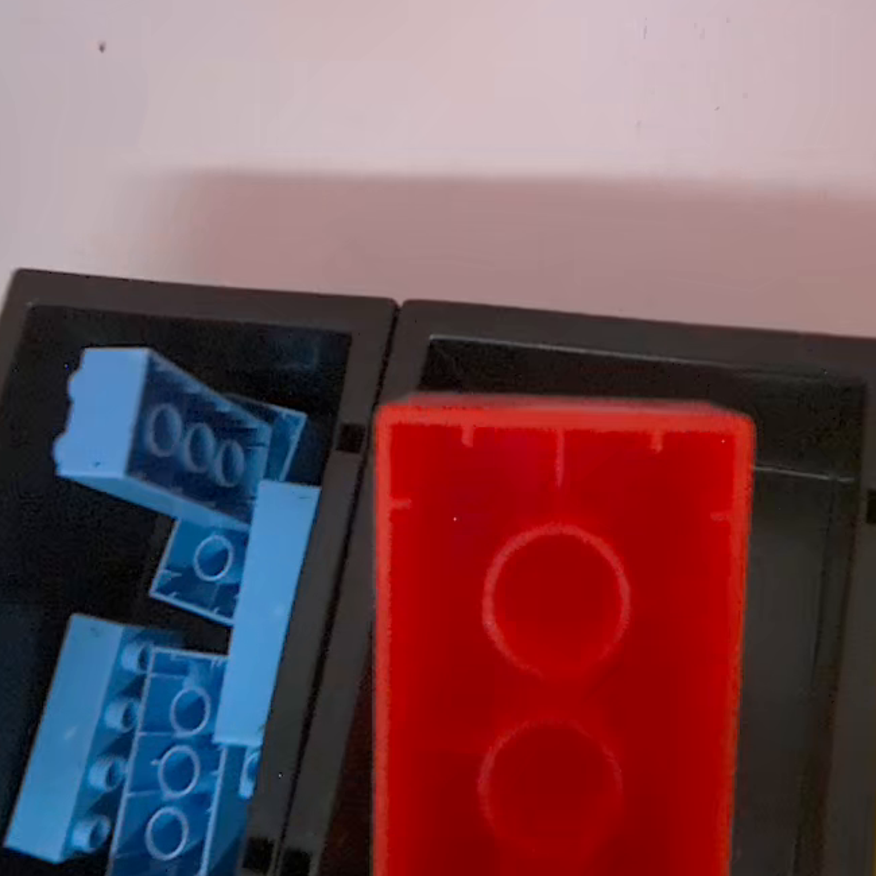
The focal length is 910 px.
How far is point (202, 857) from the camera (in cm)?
26.9
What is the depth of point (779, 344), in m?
0.20
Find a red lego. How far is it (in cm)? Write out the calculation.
Pixel: (558, 514)
Endpoints: (376, 774), (733, 785)
Size in the image = √((733 - 376)² + (785 - 774)²) = 357 px
True size ≈ 3.1 cm
Distance from the camera = focal length × true size / size in the image = 910 × 3.1 / 357 = 7.9 cm
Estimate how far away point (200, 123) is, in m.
0.37
